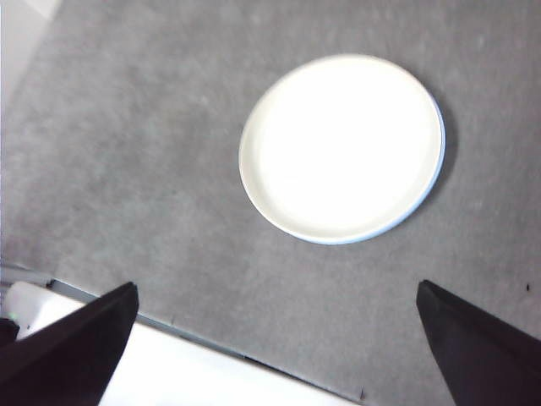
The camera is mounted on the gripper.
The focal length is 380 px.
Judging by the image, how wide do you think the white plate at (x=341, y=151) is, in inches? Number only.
7.9
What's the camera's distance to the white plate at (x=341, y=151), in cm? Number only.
40.7
